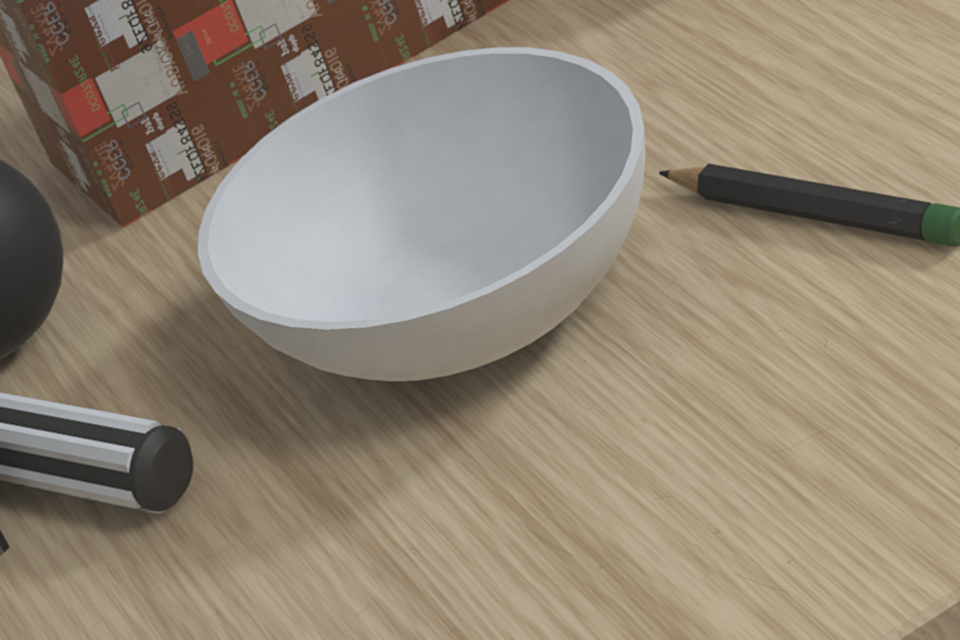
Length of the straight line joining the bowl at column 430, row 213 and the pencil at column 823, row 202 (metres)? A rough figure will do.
approximately 0.12 metres

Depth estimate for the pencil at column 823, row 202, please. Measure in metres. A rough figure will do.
approximately 0.68 metres

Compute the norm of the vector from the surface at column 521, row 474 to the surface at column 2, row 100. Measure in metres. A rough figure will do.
approximately 0.33 metres

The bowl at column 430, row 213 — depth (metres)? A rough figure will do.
approximately 0.73 metres

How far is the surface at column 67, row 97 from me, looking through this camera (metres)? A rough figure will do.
approximately 0.76 metres

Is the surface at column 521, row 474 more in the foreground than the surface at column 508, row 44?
yes

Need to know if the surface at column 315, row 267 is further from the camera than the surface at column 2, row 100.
no

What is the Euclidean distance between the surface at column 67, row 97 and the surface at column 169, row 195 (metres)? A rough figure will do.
approximately 0.05 metres

